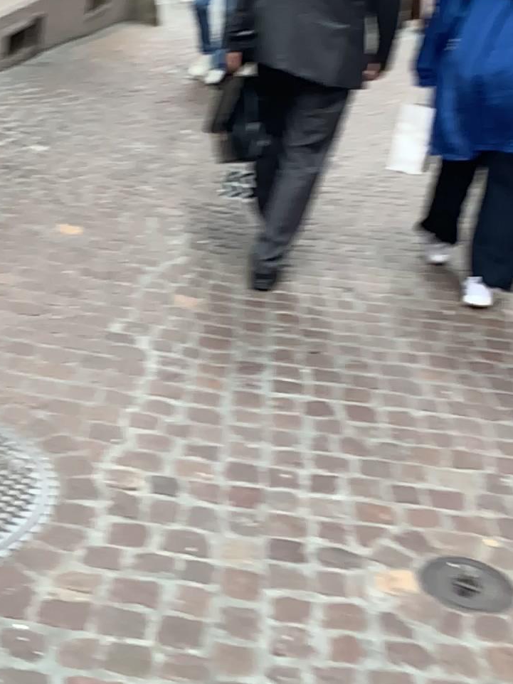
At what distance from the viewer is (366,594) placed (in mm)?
2386

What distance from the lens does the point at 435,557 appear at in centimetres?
255

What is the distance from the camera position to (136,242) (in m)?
4.28

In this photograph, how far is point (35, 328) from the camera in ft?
11.1

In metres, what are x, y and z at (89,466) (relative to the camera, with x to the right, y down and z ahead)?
(-0.39, 0.29, 2.70)

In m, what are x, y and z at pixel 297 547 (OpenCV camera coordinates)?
(0.09, 0.44, 2.51)

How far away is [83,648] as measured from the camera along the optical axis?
209 centimetres

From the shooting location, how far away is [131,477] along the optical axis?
2.68 m

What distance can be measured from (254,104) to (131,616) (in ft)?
7.04

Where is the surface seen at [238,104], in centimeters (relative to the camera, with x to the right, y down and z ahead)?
(-6, -83, 389)

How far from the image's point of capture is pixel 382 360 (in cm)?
358

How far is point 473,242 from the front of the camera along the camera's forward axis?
419 cm

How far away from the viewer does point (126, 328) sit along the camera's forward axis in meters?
3.50
